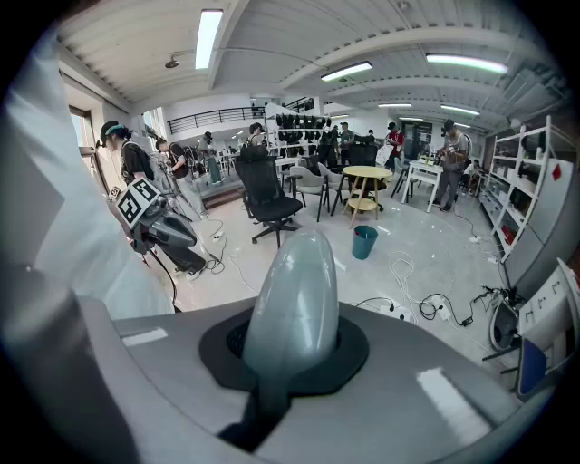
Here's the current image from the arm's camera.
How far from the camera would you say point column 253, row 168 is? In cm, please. 150.2 cm.
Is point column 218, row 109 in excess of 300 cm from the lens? yes
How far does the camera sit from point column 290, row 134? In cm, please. 309.9 cm.
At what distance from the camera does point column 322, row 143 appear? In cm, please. The depth is 256.0 cm.
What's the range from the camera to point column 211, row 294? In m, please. Depth: 1.066 m.
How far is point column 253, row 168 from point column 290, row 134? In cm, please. I get 235.4 cm.
